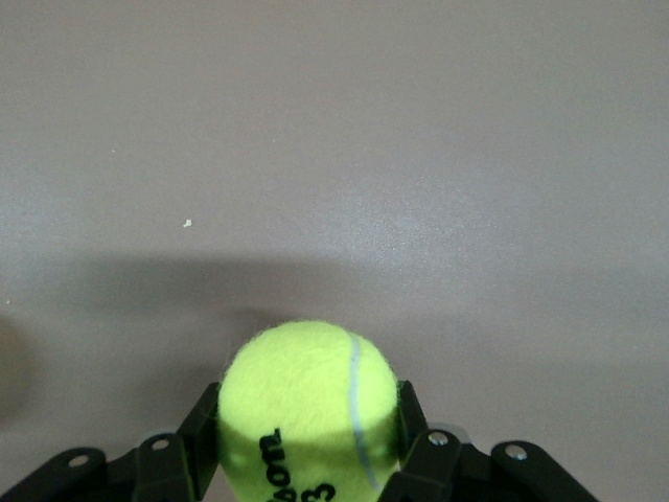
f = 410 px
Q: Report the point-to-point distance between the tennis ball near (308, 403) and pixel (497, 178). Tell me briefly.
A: Estimated: 17.0 centimeters.
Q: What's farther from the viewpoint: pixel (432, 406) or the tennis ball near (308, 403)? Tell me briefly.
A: Probably pixel (432, 406).
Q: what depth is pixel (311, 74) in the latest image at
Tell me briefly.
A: Estimated at 22.6 centimeters.
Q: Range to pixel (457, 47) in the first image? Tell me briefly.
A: It's about 22.9 centimeters away.
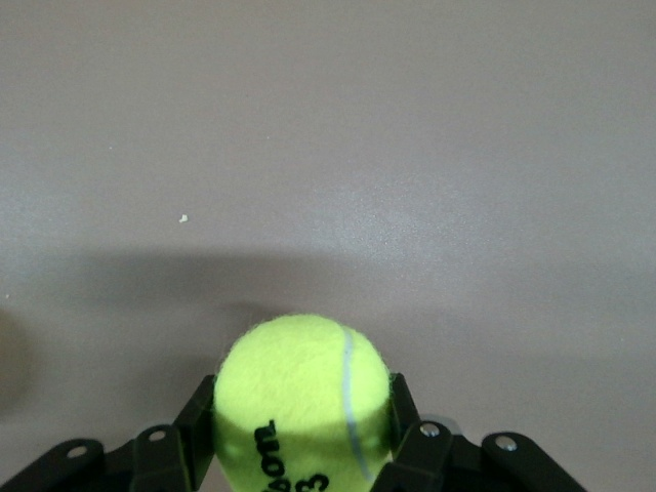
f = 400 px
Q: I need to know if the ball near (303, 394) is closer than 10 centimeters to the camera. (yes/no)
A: No
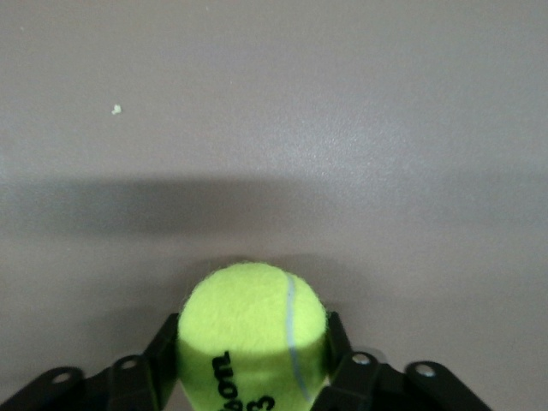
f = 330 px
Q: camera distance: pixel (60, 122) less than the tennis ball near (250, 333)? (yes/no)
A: No
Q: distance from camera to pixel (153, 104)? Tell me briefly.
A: I'd estimate 16.2 centimeters.
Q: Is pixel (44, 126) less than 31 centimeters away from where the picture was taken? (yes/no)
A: Yes
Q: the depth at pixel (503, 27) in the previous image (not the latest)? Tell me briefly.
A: It's about 23.0 centimeters away.
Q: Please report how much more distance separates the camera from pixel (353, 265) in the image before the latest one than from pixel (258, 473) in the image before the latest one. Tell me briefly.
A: Pixel (353, 265) in the image before the latest one is 10.4 centimeters farther back.
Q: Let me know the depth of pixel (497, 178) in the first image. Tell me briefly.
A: Approximately 22.9 centimeters.
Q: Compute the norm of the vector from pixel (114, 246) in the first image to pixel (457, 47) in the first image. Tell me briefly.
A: Estimated: 22.3 centimeters.
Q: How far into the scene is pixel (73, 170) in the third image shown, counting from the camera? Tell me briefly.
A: It's roughly 16.4 centimeters from the lens.
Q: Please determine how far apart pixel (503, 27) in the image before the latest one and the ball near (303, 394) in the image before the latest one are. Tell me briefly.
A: Just about 23.2 centimeters.
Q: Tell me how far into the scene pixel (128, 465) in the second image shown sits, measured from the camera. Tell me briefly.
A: 10.1 centimeters.
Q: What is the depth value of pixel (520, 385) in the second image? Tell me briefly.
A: About 22.9 centimeters from the camera.
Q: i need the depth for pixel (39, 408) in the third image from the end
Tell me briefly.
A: Its depth is about 22.0 centimeters.
